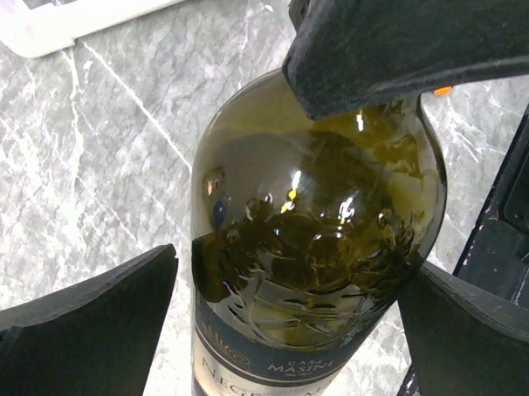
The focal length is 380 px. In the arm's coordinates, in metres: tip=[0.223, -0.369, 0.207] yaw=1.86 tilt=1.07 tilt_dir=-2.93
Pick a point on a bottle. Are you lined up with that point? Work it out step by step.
Bottle: pixel (319, 192)
Going straight down, the gripper lands at: (283, 255)
Gap right in the picture ≈ 0.001 m
Gap up in the picture ≈ 0.010 m
Picture right, in the arm's axes = (cos(yaw), sin(yaw)) = (cos(1.86), sin(1.86)) = (-0.285, 0.958)
Picture up, in the arm's axes = (-sin(yaw), cos(yaw)) = (-0.958, -0.285)
Move = gap right × picture right + gap up × picture up = 0.001 × (-0.285, 0.958) + 0.010 × (-0.958, -0.285) = (-0.010, -0.002) m
Goal = tip + move = (0.223, -0.369) + (-0.010, -0.002) = (0.213, -0.371) m
Length of the move = √((-0.010)² + (-0.002)²) = 0.010 m
Lined up (within 0.02 m)? 0.010 < 0.02, so yes
